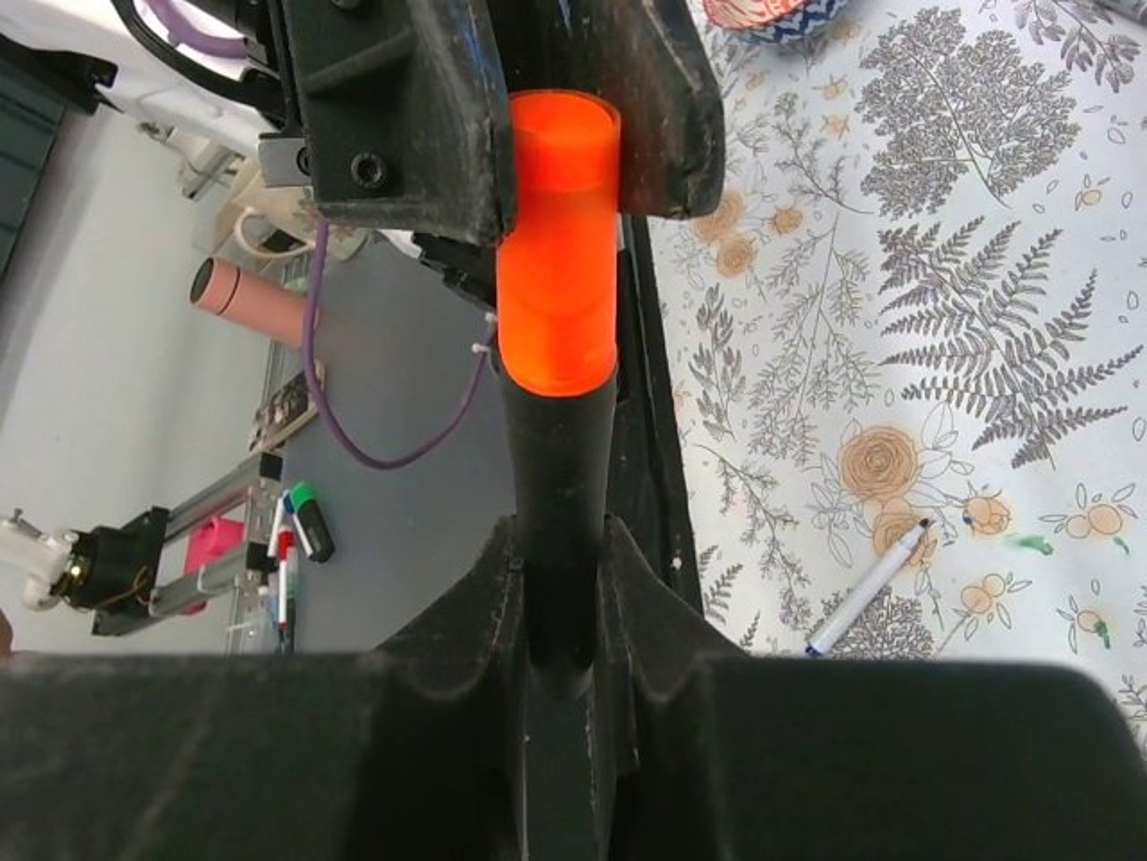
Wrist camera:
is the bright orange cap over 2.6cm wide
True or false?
False

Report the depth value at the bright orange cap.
8.6cm

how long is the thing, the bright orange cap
3.7cm

